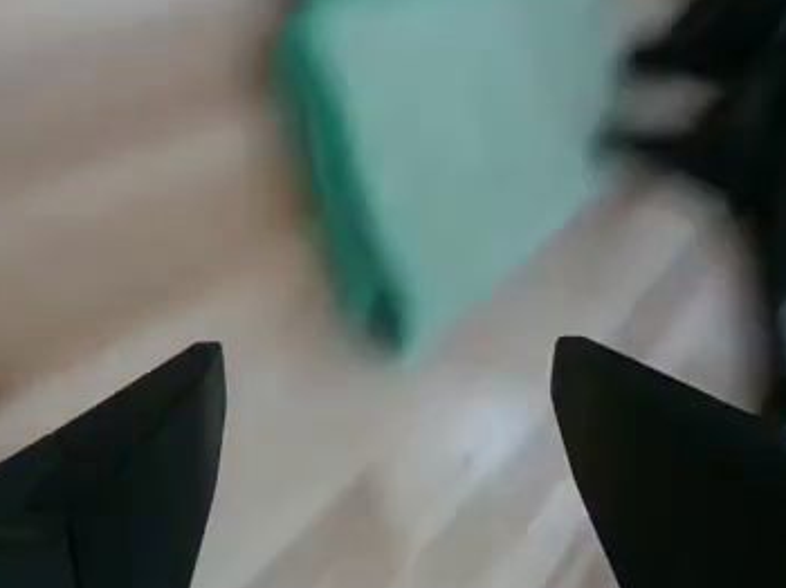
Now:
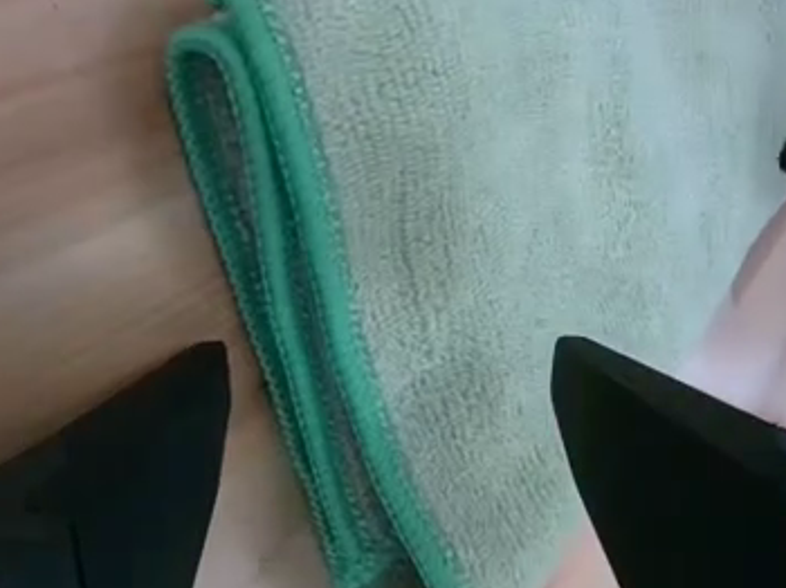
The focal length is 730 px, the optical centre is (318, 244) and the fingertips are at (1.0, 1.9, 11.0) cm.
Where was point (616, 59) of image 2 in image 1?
[496, 64]
